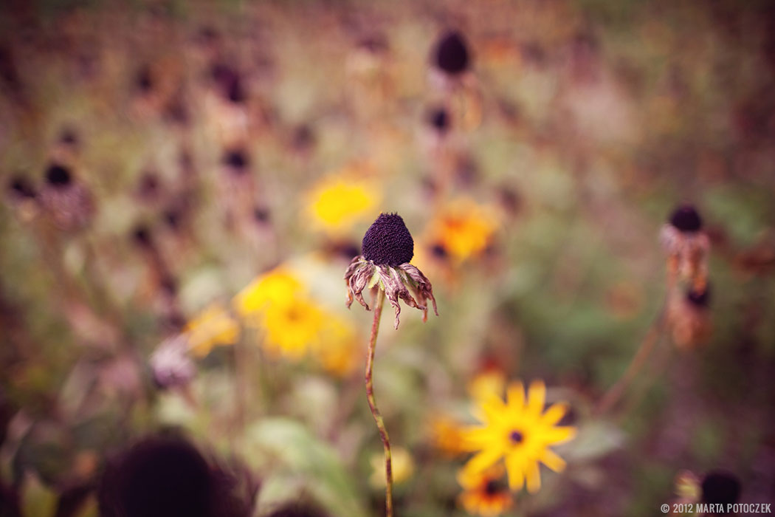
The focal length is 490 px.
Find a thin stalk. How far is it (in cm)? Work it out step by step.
Position in the image: (633, 365)
Edges: (599, 413), (664, 309)
Span in pixels = sqrt((664 - 599)^2 + (413 - 309)^2) = 123 px
True span ≈ 6.1 cm
Distance from the camera = focal length * true span / span in pixels = 490 * 6.1 / 123 = 24.3 cm
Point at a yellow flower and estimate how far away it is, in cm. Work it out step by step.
Position in the image: (517, 435)
Edges: (468, 473), (563, 403)
Span in pixels = sqrt((563 - 468)^2 + (473 - 403)^2) = 118 px
True span ≈ 5.7 cm
Distance from the camera = focal length * true span / span in pixels = 490 * 5.7 / 118 = 23.7 cm
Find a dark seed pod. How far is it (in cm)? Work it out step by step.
Position in the image: (388, 241)
Edges: (380, 214), (398, 265)
Span in pixels = sqrt((398 - 380)^2 + (265 - 214)^2) = 54 px
True span ≈ 1.6 cm
Distance from the camera = focal length * true span / span in pixels = 490 * 1.6 / 54 = 14.5 cm
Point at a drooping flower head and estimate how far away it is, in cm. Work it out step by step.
Position in the image: (389, 268)
Edges: (371, 224), (422, 320)
Span in pixels = sqrt((422 - 371)^2 + (320 - 224)^2) = 109 px
True span ≈ 3.2 cm
Distance from the camera = focal length * true span / span in pixels = 490 * 3.2 / 109 = 14.4 cm
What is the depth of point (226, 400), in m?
0.332
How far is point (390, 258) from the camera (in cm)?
14.3
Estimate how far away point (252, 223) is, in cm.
29.2
